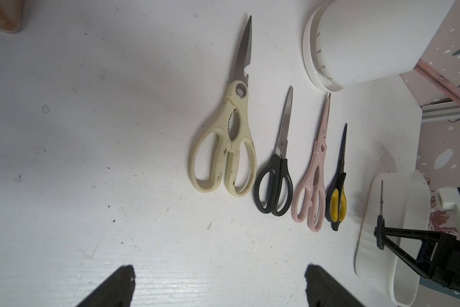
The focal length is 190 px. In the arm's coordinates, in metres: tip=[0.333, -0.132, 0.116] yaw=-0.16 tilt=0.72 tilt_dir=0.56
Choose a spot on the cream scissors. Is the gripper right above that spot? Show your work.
Cream scissors: at (236, 101)
Spot straight below the gripper: (161, 220)
Error right in the image ≈ 0.078 m
Error up in the image ≈ 0.114 m
Image right, in the arm's axes = (cos(yaw), sin(yaw)) = (cos(-0.16), sin(-0.16)) = (0.987, -0.159)
Image up, in the arm's axes = (-sin(yaw), cos(yaw)) = (0.159, 0.987)
Move = error right × image right + error up × image up = 0.078 × (0.987, -0.159) + 0.114 × (0.159, 0.987) = (0.095, 0.100) m
Target = tip + move = (0.333, -0.132) + (0.095, 0.100) = (0.428, -0.032) m
Length of the move = √(0.095² + 0.100²) = 0.138 m
Lined up (within 0.02 m)? 0.138 ≥ 0.02, so no
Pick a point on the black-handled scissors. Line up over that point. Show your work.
Black-handled scissors: at (277, 166)
Spot straight below the gripper: (161, 220)
Error right in the image ≈ 0.148 m
Error up in the image ≈ 0.046 m
Image right, in the arm's axes = (cos(yaw), sin(yaw)) = (cos(-0.16), sin(-0.16)) = (0.987, -0.159)
Image up, in the arm's axes = (-sin(yaw), cos(yaw)) = (0.159, 0.987)
Move = error right × image right + error up × image up = 0.148 × (0.987, -0.159) + 0.046 × (0.159, 0.987) = (0.153, 0.022) m
Target = tip + move = (0.333, -0.132) + (0.153, 0.022) = (0.486, -0.110) m
Length of the move = √(0.153² + 0.022²) = 0.155 m
Lined up before moving (within 0.02 m)? 0.155 ≥ 0.02, so no
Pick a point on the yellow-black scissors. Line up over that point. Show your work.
Yellow-black scissors: at (335, 198)
Spot straight below the gripper: (161, 220)
Error right in the image ≈ 0.291 m
Error up in the image ≈ -0.008 m (measured parallel to the ground, though from here the point appears above the landing spot)
Image right, in the arm's axes = (cos(yaw), sin(yaw)) = (cos(-0.16), sin(-0.16)) = (0.987, -0.159)
Image up, in the arm's axes = (-sin(yaw), cos(yaw)) = (0.159, 0.987)
Move = error right × image right + error up × image up = 0.291 × (0.987, -0.159) + (-0.008) × (0.159, 0.987) = (0.286, -0.054) m
Target = tip + move = (0.333, -0.132) + (0.286, -0.054) = (0.619, -0.186) m
Length of the move = √(0.286² + (-0.054)²) = 0.291 m
Lined up before moving (within 0.02 m)? 0.291 ≥ 0.02, so no
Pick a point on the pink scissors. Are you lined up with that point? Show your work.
Pink scissors: at (311, 185)
Spot straight below the gripper: (161, 220)
Error right in the image ≈ 0.225 m
Error up in the image ≈ 0.018 m
Image right, in the arm's axes = (cos(yaw), sin(yaw)) = (cos(-0.16), sin(-0.16)) = (0.987, -0.159)
Image up, in the arm's axes = (-sin(yaw), cos(yaw)) = (0.159, 0.987)
Move = error right × image right + error up × image up = 0.225 × (0.987, -0.159) + 0.018 × (0.159, 0.987) = (0.225, -0.018) m
Target = tip + move = (0.333, -0.132) + (0.225, -0.018) = (0.558, -0.150) m
Length of the move = √(0.225² + (-0.018)²) = 0.226 m
Lined up (within 0.02 m)? 0.226 ≥ 0.02, so no
